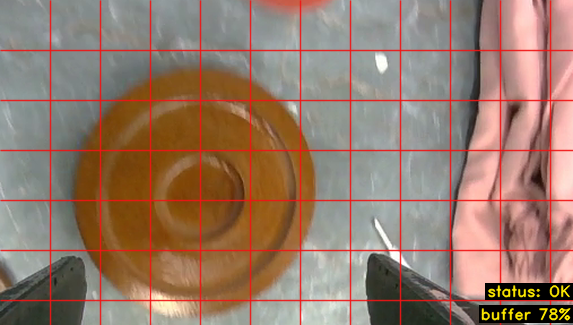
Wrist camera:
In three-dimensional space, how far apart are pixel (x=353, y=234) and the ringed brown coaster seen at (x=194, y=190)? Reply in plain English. ~9.1 centimetres
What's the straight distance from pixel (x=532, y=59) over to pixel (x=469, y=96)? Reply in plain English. My estimate is 3.9 centimetres.
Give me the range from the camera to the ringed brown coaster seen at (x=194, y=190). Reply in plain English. The depth is 21.4 centimetres.
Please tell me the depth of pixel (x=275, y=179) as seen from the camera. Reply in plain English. Roughly 22.7 centimetres from the viewpoint.
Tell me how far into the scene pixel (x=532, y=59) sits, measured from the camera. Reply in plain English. That's 25.5 centimetres.
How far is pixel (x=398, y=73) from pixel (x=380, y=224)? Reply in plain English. Approximately 7.9 centimetres.
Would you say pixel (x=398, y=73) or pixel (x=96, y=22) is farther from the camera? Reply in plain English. Pixel (x=398, y=73) is further.
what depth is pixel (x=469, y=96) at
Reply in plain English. Maybe 28.8 centimetres.
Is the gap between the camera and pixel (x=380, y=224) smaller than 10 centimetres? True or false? False
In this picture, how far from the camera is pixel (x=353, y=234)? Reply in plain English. It's about 25.9 centimetres away.
